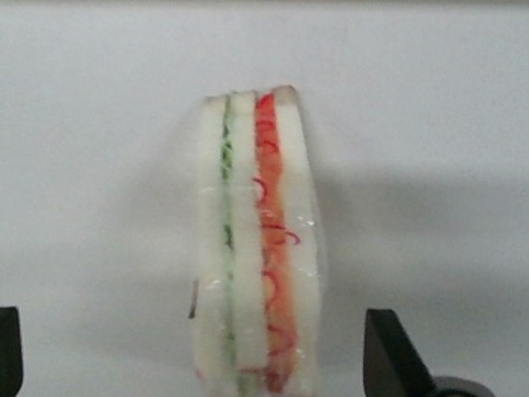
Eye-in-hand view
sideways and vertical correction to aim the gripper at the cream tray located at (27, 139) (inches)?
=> Left 3.8 in / up 0.9 in.
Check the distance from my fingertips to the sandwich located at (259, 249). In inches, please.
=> 3.0 in.
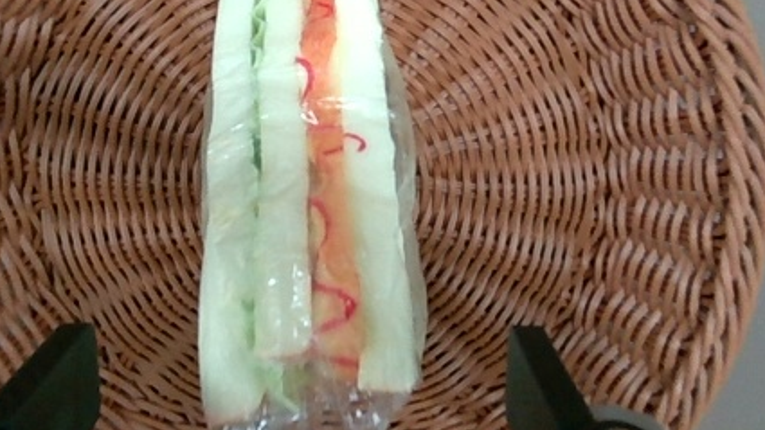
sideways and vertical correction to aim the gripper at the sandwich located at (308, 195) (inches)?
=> Right 0.0 in / up 1.4 in.
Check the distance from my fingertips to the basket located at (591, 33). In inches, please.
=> 6.0 in.
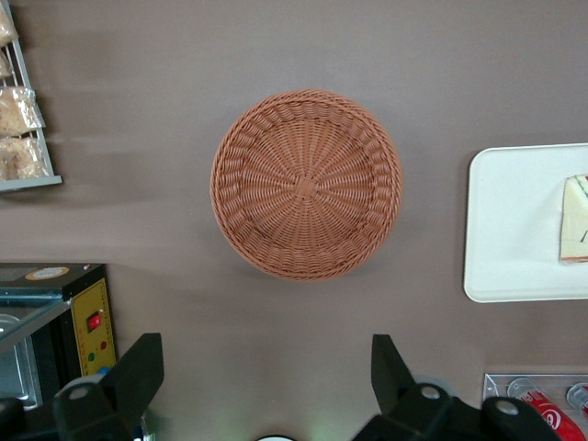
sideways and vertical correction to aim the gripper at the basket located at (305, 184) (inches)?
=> Right 1.2 in / up 1.9 in.
